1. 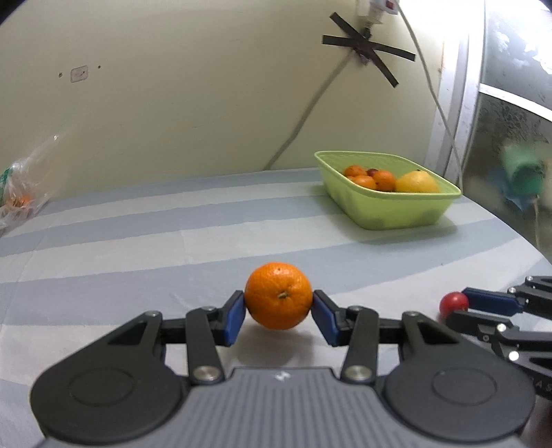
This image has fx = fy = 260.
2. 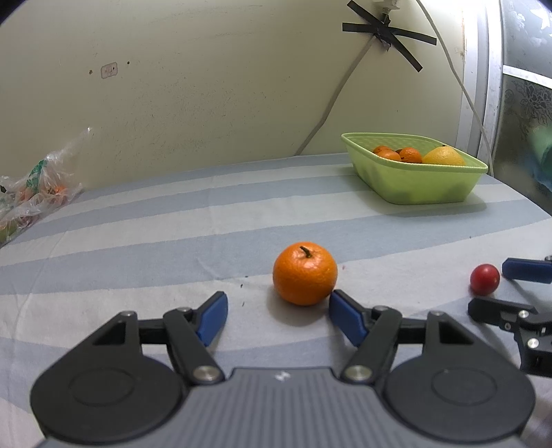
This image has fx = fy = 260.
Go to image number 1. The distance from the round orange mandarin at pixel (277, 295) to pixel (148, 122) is 376 mm.
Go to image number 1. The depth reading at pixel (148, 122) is 350 mm.
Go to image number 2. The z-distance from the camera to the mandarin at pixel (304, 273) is 149 mm.
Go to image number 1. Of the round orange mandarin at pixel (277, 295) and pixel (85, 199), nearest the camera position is the round orange mandarin at pixel (277, 295).
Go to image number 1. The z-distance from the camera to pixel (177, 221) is 290 mm.
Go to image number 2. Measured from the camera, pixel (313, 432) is 41 mm away.
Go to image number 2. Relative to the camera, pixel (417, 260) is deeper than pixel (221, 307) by 54 mm.
